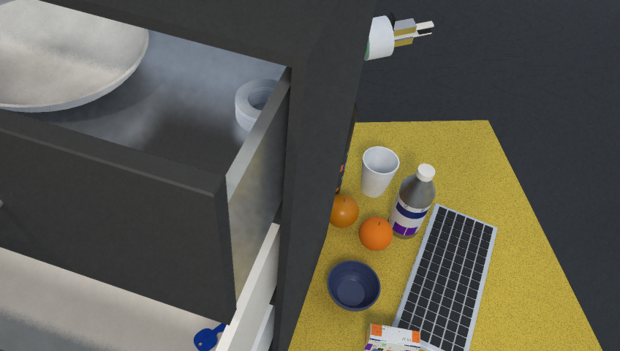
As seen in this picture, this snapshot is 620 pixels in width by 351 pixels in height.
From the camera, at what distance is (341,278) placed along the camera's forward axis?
841 mm

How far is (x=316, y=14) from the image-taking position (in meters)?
0.269

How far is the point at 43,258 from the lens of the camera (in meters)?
0.315

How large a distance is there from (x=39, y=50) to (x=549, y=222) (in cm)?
202.7

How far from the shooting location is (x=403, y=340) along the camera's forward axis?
0.718 m

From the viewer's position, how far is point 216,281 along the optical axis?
25.8 centimetres

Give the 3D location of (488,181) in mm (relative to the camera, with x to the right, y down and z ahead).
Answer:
(392, 14, 1030)

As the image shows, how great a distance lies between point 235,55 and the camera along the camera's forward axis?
18.91 inches

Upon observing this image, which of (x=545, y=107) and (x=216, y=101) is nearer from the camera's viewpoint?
(x=216, y=101)

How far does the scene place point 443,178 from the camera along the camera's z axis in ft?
3.365

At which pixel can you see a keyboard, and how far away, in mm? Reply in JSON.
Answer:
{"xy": [447, 281], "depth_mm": 850}

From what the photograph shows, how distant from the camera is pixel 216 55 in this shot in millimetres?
477

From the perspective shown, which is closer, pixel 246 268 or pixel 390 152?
pixel 246 268

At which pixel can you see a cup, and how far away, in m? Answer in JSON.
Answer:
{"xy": [379, 164], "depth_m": 0.973}

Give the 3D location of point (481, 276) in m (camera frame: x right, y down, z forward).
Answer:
(0.314, 0.186, 0.859)

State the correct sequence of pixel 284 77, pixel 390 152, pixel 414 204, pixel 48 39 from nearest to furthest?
pixel 284 77 < pixel 48 39 < pixel 414 204 < pixel 390 152

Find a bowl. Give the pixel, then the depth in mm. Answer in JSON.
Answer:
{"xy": [62, 55], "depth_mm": 450}

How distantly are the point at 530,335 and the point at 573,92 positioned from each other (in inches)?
86.14

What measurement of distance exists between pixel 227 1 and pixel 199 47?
225 millimetres

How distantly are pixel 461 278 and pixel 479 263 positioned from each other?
55mm
